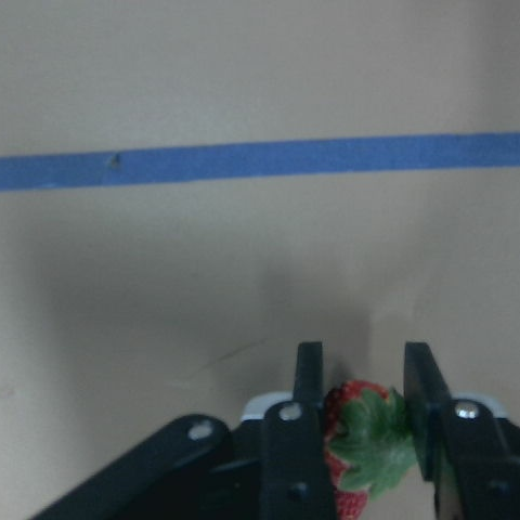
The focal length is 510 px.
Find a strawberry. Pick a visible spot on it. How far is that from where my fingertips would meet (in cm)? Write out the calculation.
Where the fingertips would meet: pixel (364, 381), depth ≈ 15.9 cm
Strawberry: pixel (368, 444), depth ≈ 13.6 cm
Ahead = object depth - fingertip depth = 13.6 - 15.9 = -2.3 cm
Right of the fingertips ≈ -0.1 cm
Down from the fingertips ≈ 1.2 cm
Straight-line distance = √(ahead² + right² + down²) = √((-2.3)² + (-0.1)² + 1.2²) = 2.6 cm
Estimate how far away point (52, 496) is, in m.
0.180
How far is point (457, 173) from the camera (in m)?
0.148
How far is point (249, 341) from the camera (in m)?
0.163
